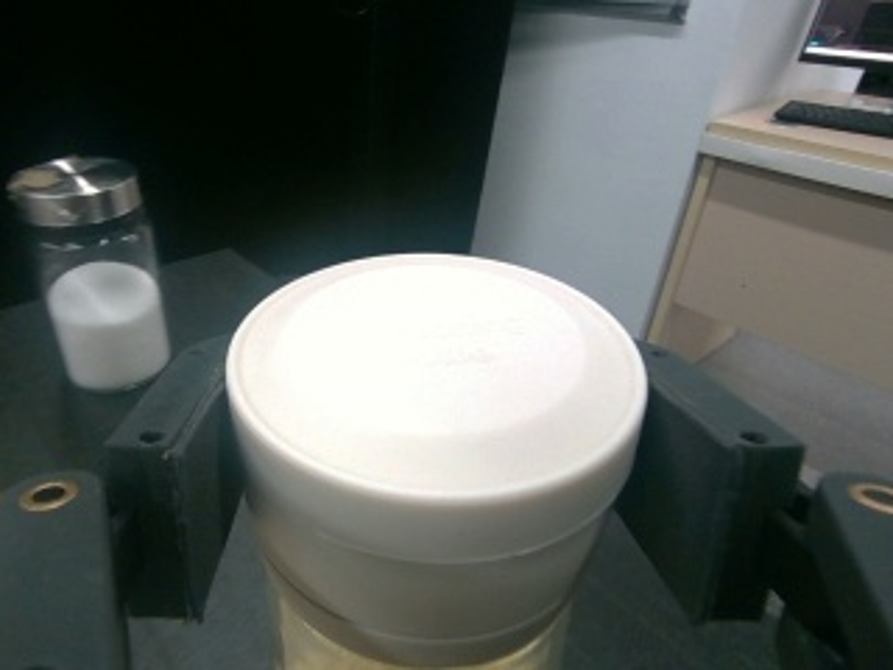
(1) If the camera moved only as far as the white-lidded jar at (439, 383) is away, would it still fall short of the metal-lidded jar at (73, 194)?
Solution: yes
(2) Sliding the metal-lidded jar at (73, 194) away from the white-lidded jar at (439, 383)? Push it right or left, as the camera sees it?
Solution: left
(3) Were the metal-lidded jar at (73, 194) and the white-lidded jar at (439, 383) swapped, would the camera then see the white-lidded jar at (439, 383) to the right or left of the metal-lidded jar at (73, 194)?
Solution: left
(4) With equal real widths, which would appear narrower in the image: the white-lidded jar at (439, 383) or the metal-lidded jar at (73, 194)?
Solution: the metal-lidded jar
